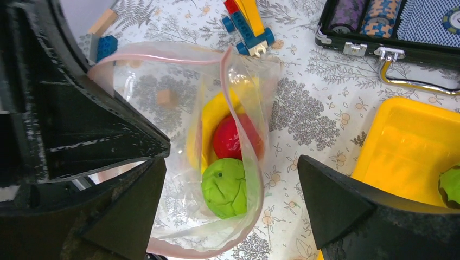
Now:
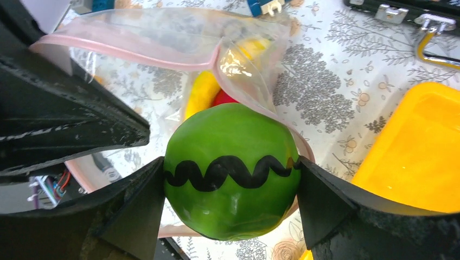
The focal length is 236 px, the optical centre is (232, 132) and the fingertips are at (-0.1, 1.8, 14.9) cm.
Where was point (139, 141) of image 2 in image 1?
[161, 153]
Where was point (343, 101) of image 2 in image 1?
[328, 121]
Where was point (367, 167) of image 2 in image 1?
[358, 176]
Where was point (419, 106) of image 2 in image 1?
[390, 118]
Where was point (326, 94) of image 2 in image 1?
[313, 117]
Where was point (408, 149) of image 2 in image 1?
[390, 158]
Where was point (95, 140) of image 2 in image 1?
[126, 152]
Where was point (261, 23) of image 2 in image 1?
[252, 59]
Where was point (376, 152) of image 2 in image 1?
[363, 162]
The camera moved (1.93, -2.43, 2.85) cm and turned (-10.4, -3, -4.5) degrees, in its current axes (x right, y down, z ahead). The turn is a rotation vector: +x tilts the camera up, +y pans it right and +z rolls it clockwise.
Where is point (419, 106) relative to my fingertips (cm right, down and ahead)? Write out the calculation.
Match in image 1: (390, 118)
Lens distortion: small
Without the rotation = (390, 118) rotated by (10.4, 3, 4.5) degrees = (415, 87)
Disparity in y = 87 - 106 = -19 px
Pixels from centre = 87 - 132 = -45 px
Depth = (focal length · move down - pixels from centre · move ahead) / disparity = (236 · (-2.43) - (-45) · 2.85) / (-19) = (-573.48 - (-128.25)) / (-19) = -445.23 / (-19) = 23.4 cm
Right of the camera ≈ 18.9 cm
Down from the camera ≈ -2.7 cm
From the fingertips = (right, down, depth) - fingertips = (18.9, -2.7, 23.4) - (-0.1, 1.8, 14.9) = (19.0, -4.5, 8.5) cm
Would closing now pinch that exact spot? no
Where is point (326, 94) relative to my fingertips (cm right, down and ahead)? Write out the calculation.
Match in image 1: (313, 117)
Lens distortion: small
Without the rotation = (313, 117) rotated by (10.4, 3, 4.5) degrees = (332, 80)
Disparity in y = 80 - 94 = -14 px
Pixels from centre = 80 - 132 = -52 px
Depth = (focal length · move down - pixels from centre · move ahead) / disparity = (236 · (-2.43) - (-52) · 2.85) / (-14) = (-573.48 - (-148.2)) / (-14) = -425.28 / (-14) = 30.4 cm
Right of the camera = (x - centre x) · depth / focal length = (326 - 232) · 30.4 / 236 = 12.1 cm
Down from the camera = (y - centre y) · depth / focal length = (94 - 132) · 30.4 / 236 = -4.9 cm
From the fingertips = (right, down, depth) - fingertips = (12.1, -4.9, 30.4) - (-0.1, 1.8, 14.9) = (12.2, -6.7, 15.5) cm
Would closing now pinch that exact spot? no
